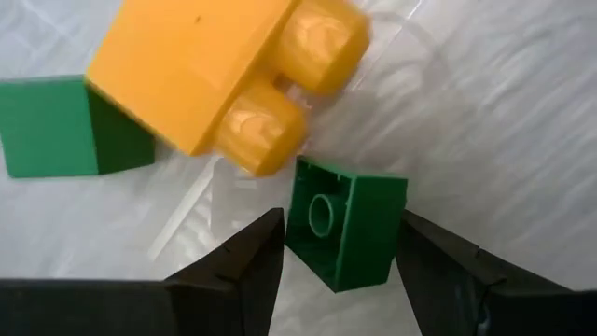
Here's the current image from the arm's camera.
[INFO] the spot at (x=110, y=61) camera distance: 7.9 cm.
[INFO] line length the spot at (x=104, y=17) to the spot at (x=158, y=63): 6.0 cm.
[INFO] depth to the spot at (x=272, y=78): 8.9 cm.
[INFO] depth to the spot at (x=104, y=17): 11.4 cm.
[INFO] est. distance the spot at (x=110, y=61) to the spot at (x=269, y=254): 6.6 cm.
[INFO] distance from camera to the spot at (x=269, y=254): 8.2 cm.
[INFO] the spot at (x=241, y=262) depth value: 6.7 cm.
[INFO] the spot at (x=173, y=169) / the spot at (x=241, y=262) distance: 6.9 cm.
